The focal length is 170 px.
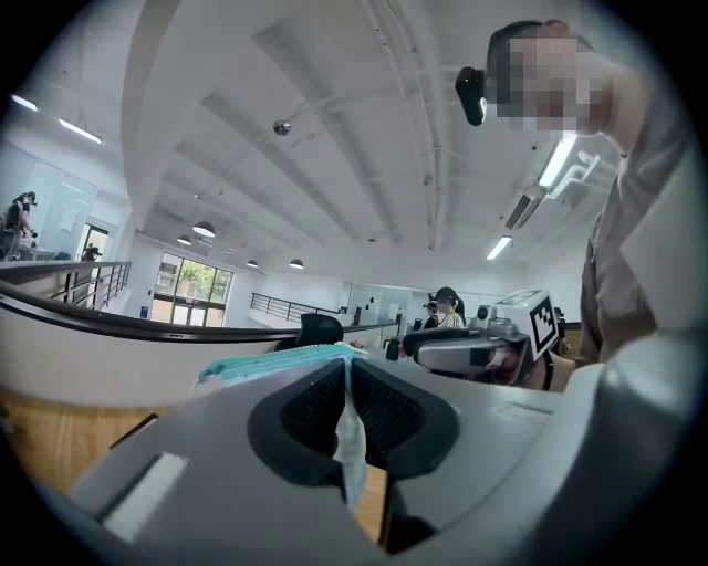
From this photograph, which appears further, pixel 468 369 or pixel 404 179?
pixel 404 179

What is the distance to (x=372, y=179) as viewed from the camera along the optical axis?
2935 mm

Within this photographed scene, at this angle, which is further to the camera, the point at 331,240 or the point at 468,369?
the point at 331,240

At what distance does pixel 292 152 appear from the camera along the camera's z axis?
260.5 centimetres

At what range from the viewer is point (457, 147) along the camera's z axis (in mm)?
1736

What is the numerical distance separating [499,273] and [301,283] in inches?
267.95

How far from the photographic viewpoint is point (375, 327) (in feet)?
7.79

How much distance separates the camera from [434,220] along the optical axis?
3.40m

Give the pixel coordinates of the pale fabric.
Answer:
(350, 439)

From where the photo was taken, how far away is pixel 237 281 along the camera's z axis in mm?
6394

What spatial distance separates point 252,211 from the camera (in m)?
4.63

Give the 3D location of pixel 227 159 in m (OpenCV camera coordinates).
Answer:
(-2.656, -2.620, 2.656)

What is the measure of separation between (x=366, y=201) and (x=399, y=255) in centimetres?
228.4

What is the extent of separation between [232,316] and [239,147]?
6.21 metres

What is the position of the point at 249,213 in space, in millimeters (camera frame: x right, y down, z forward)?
(-3306, -2189, 4809)

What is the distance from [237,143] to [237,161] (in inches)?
22.88

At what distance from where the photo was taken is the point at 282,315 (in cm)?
608.5

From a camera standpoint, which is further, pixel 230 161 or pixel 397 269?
pixel 397 269
